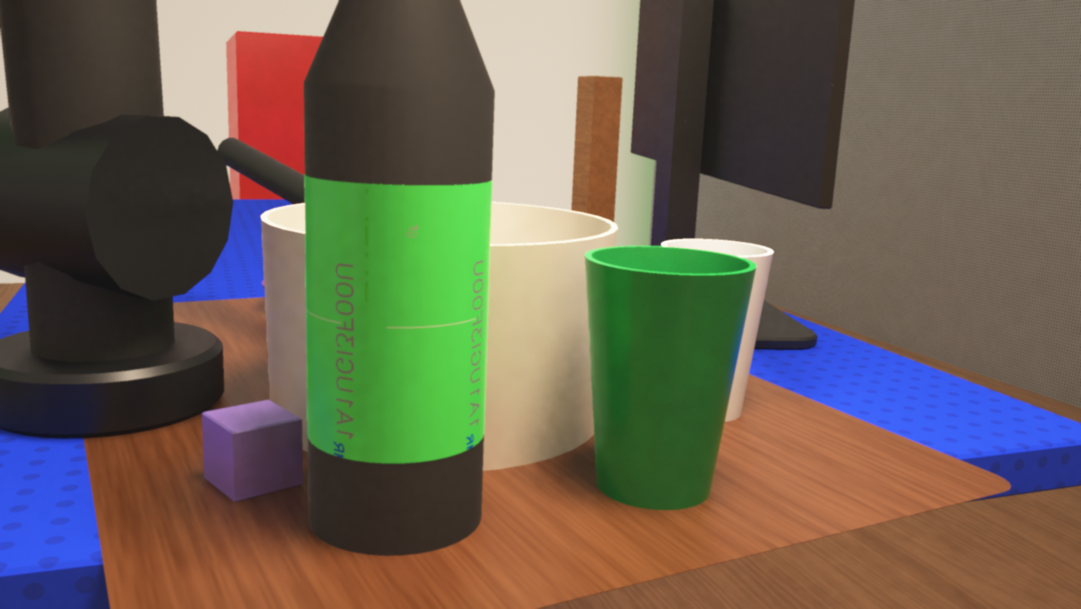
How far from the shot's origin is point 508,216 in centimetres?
62.1

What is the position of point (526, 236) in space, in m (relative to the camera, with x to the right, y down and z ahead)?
(-0.009, -0.045, 0.617)

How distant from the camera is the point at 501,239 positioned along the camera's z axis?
62.5cm

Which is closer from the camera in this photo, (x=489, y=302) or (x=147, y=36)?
(x=489, y=302)

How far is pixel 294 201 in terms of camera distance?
2.068ft

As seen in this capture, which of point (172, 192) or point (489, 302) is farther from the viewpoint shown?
point (172, 192)

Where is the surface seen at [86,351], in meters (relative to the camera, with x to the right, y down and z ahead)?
(-0.245, 0.025, 0.499)

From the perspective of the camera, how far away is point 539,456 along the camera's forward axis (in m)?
0.481

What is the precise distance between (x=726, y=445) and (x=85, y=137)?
375 mm

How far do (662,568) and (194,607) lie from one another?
0.179m

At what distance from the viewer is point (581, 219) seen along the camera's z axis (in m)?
0.582

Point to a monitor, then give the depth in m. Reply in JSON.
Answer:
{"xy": [741, 110], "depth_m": 0.674}

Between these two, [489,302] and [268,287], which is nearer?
[489,302]

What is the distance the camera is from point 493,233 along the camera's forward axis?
2.055 feet

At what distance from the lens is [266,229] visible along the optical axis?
0.483m

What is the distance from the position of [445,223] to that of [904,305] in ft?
13.118

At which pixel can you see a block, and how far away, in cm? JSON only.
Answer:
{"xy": [252, 449], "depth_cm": 41.9}

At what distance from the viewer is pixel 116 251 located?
1.546 ft

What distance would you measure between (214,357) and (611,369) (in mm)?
248
